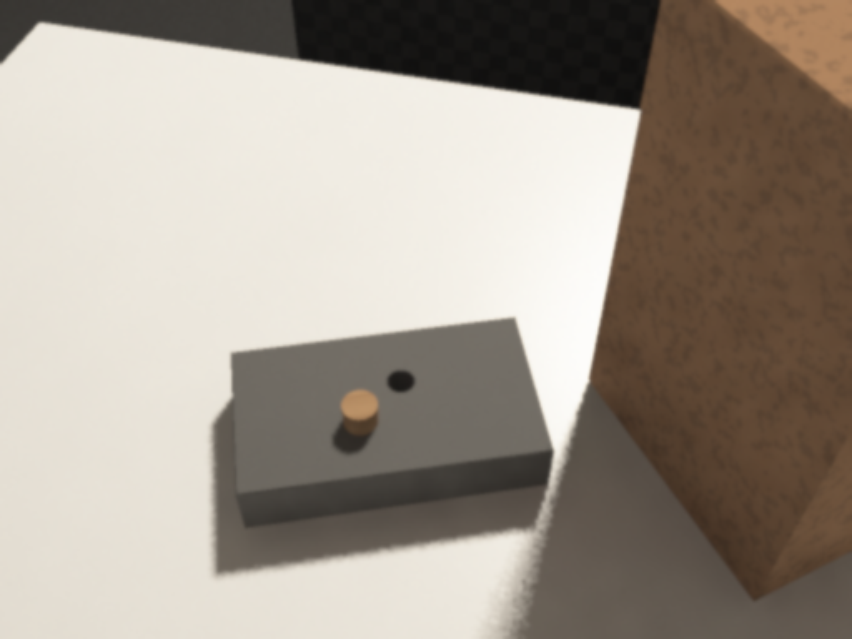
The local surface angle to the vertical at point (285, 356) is 90 degrees.
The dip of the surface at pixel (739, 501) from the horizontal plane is 90 degrees.
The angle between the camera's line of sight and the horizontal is 49 degrees.
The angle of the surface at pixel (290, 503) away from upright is 0 degrees.
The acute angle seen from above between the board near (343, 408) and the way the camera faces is 81 degrees.
